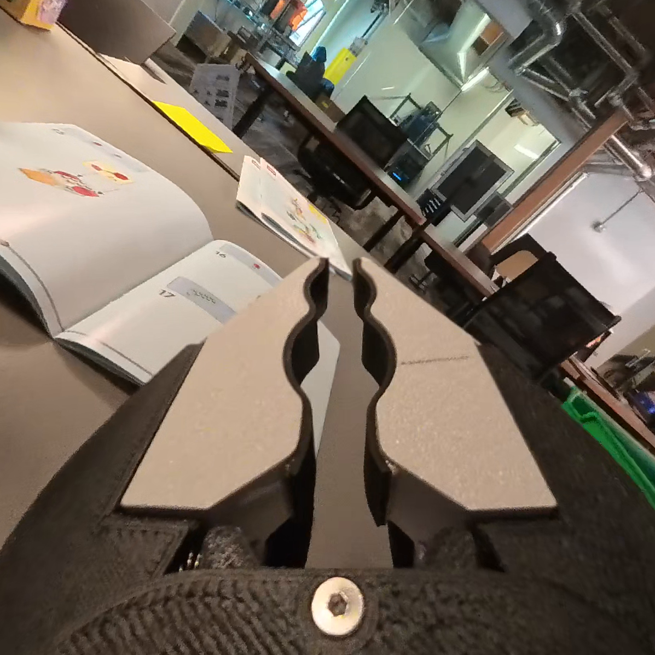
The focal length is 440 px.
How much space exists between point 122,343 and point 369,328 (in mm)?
127

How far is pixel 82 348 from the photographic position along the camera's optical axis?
17.5 cm

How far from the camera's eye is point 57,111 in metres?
0.307

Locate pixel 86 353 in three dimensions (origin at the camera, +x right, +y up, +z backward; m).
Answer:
(-0.094, -0.009, -0.176)

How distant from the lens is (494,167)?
6.434 feet

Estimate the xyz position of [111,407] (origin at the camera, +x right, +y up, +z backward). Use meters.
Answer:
(-0.081, -0.029, -0.171)

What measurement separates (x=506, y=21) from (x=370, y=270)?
5.362 metres

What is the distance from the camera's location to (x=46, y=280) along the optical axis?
17.6 cm

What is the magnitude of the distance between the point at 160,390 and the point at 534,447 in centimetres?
6.8

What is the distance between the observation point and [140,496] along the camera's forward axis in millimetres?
69

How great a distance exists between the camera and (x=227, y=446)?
0.076 m

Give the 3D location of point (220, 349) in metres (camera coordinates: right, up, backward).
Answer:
(-0.023, -0.004, -0.096)

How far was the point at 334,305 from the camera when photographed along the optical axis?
16.05 inches

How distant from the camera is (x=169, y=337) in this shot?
8.18 inches

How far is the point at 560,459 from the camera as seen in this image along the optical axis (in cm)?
7.1
